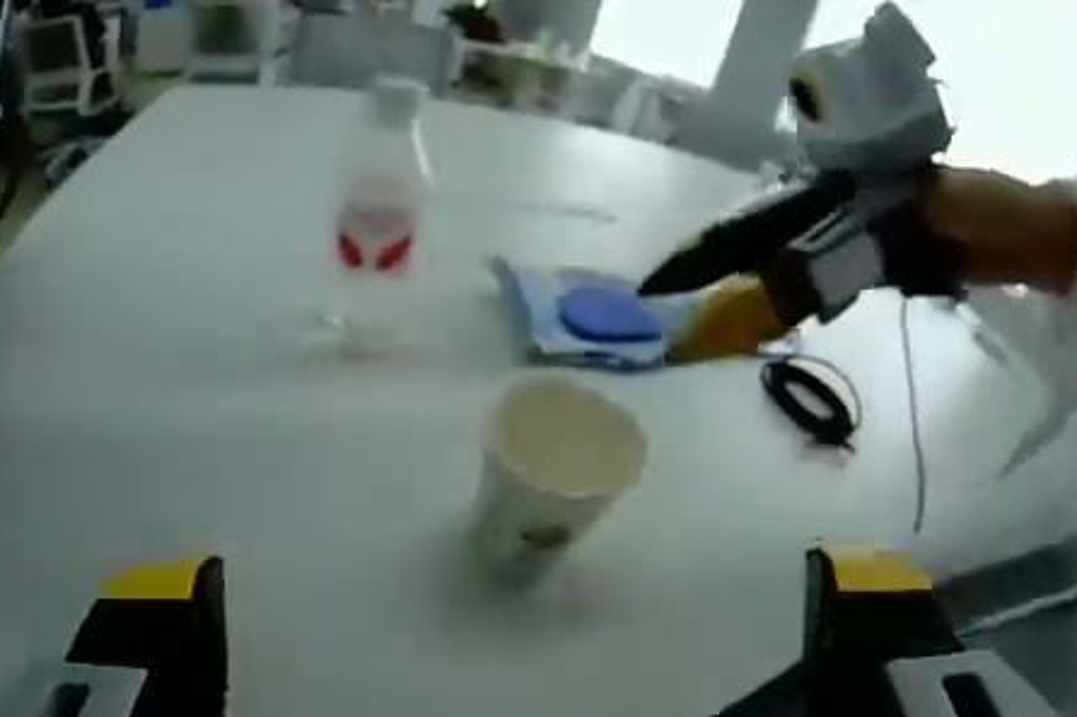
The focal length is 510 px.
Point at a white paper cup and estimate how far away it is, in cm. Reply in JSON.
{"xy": [563, 450], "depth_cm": 22.7}
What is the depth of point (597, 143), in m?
1.097
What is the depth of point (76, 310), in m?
0.295
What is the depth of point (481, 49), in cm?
300.4
